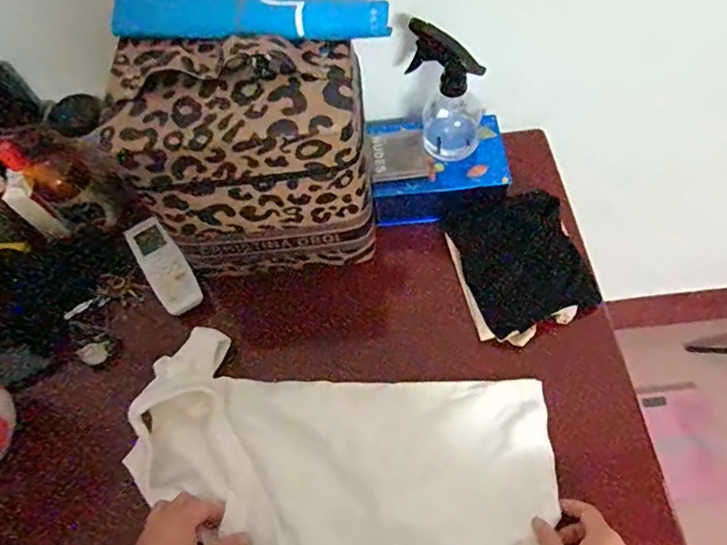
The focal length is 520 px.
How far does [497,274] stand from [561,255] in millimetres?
82

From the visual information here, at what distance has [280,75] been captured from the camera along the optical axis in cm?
50.8

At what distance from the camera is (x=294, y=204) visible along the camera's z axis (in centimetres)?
56.1

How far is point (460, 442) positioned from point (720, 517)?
50.14 inches

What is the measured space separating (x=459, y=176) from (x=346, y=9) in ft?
0.774

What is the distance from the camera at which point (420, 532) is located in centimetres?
50.2

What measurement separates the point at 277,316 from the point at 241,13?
13.78 inches

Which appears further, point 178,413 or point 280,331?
point 280,331

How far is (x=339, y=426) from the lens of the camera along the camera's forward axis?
0.566 meters

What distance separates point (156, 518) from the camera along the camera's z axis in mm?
487

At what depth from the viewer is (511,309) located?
2.162 ft

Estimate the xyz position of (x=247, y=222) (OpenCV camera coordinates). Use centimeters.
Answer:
(-12.6, -5.4, 58.4)

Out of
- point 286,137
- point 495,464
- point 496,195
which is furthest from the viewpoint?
point 496,195

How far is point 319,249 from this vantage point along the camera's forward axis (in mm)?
638

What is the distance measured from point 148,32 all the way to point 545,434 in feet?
1.901

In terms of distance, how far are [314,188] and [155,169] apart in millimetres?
149

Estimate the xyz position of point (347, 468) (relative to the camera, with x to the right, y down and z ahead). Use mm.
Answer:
(-16, 210, 543)

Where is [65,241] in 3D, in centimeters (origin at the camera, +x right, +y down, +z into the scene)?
(-37.9, -3.7, 69.0)

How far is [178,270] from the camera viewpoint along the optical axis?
67.2 centimetres

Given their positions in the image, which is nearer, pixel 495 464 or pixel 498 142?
pixel 495 464

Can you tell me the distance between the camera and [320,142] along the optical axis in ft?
1.590

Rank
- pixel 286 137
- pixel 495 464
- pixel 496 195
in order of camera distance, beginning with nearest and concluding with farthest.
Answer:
pixel 286 137 → pixel 495 464 → pixel 496 195

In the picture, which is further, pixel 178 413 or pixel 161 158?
pixel 178 413
